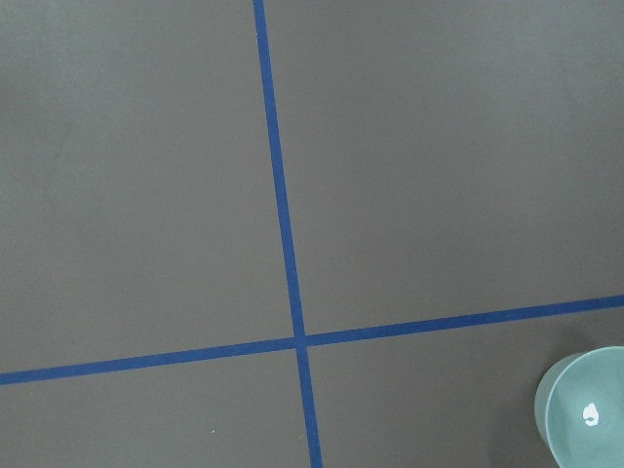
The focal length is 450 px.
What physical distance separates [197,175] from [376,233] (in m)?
0.174

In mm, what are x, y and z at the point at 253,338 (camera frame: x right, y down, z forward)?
(-53, 92, 405)

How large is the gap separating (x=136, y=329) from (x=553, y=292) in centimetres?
37.5

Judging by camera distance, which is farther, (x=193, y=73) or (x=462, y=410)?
(x=193, y=73)

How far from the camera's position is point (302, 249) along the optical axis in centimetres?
41.1

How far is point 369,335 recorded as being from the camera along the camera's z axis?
0.404 metres

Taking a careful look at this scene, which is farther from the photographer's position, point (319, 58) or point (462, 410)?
point (319, 58)

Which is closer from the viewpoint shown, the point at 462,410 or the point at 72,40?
the point at 462,410

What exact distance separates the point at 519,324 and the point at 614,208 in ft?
0.453

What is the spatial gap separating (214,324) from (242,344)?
31 millimetres

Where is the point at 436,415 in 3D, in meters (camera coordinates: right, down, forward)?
(0.109, 0.158, 0.396)

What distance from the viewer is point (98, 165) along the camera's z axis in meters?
0.422

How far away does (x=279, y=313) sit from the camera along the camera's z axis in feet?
1.333

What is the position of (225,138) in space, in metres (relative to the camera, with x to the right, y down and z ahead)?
(-0.080, -0.091, 0.422)

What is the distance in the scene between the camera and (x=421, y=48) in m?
0.427

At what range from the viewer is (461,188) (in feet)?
1.358

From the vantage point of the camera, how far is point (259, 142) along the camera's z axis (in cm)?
42.1

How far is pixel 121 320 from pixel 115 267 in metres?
0.048

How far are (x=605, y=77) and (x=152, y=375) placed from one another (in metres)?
0.499

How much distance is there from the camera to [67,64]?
43.2cm

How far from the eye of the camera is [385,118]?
1.382ft
